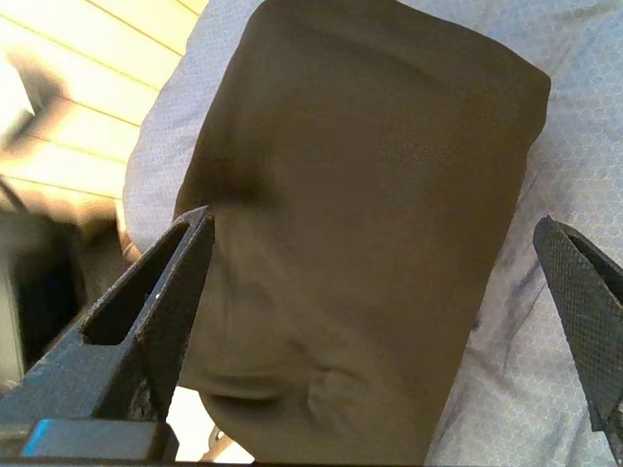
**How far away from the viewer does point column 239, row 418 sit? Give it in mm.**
281 mm

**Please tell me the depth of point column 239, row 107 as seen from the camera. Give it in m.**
0.263 m

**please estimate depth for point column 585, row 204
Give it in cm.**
26.7 cm

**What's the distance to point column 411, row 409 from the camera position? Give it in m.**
0.248 m

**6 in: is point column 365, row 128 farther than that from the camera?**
yep

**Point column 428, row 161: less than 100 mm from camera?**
nope

